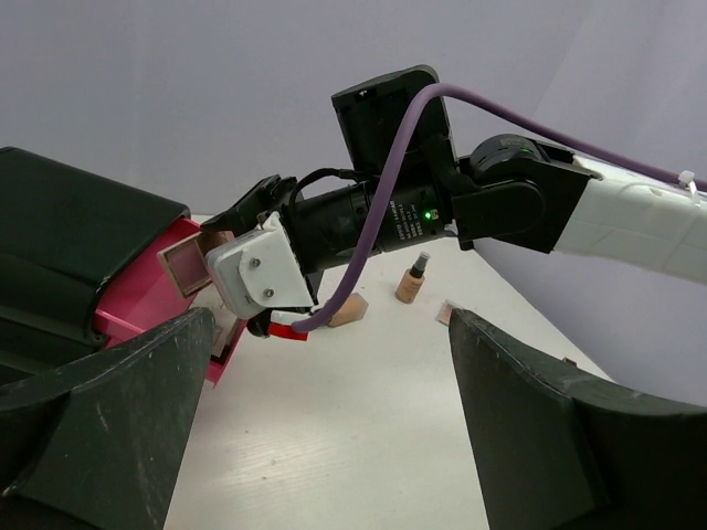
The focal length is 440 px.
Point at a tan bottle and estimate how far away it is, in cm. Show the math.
Location: (413, 278)
Opposite edges: (401, 301), (426, 253)
Size in pixels = sqrt((426 - 401)^2 + (301 - 253)^2) = 54 px
Actual size: about 9.8 cm
Depth = focal length * actual size / size in pixels = 440 * 9.8 / 54 = 79.9 cm
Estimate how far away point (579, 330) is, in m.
0.895
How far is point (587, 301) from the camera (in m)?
0.882
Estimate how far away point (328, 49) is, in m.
0.704
